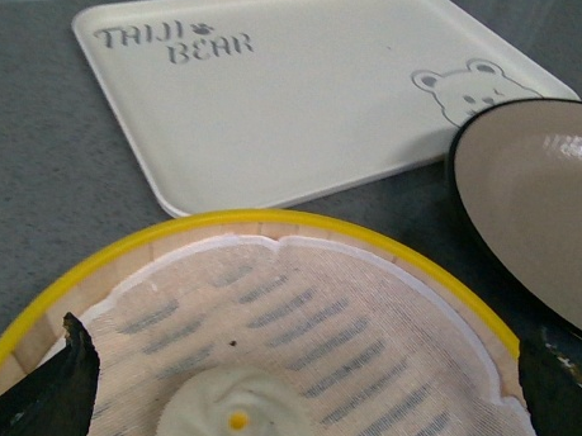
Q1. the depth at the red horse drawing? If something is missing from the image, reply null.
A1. null

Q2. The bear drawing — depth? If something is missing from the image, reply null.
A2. Roughly 18.3 in.

